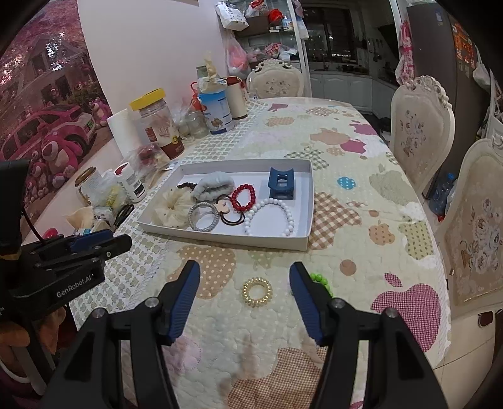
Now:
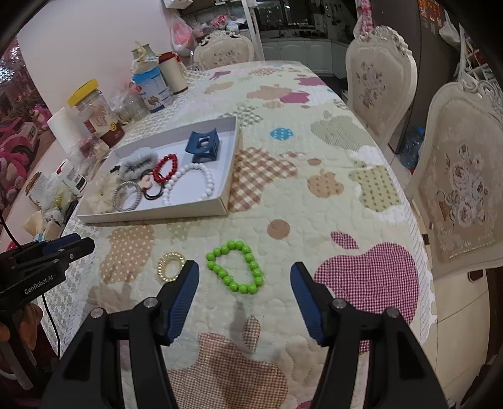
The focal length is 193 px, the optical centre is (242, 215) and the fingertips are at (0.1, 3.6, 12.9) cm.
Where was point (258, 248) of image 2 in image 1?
[332, 281]
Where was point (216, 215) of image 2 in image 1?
[297, 250]
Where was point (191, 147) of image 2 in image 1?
[272, 183]
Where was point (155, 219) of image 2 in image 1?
[235, 244]
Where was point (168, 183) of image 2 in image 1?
[249, 213]
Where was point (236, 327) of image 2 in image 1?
[312, 343]
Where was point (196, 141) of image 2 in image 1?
[275, 178]
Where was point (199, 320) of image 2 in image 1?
[280, 337]
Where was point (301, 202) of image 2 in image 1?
[364, 247]
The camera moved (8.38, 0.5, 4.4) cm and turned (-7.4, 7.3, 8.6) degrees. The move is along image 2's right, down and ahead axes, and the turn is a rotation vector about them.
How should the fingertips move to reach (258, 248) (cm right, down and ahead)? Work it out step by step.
In image 1: (332, 281)
Lens distortion: too large to triangulate
Depth by eye ~ 20.9 cm
Right of the camera = (x - centre x) * depth / focal length = (258 - 242) * 20.9 / 193 = 1.7 cm
Down from the camera = (y - centre y) * depth / focal length = (248 - 215) * 20.9 / 193 = 3.6 cm
From the fingertips = (right, down, depth) - fingertips = (1.7, 3.6, 20.9) - (0.1, 3.6, 12.9) = (1.6, 0.0, 8.0) cm
Between the fingers? no
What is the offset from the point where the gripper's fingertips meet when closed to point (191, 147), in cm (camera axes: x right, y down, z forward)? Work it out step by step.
In image 1: (272, 183)
Lens distortion: too large to triangulate
Depth by eye ~ 29.8 cm
Right of the camera ~ -8.5 cm
Down from the camera ~ -11.2 cm
From the fingertips = (right, down, depth) - fingertips = (-8.5, -11.2, 29.8) - (0.1, 3.6, 12.9) = (-8.6, -14.8, 16.9) cm
Between the fingers? no
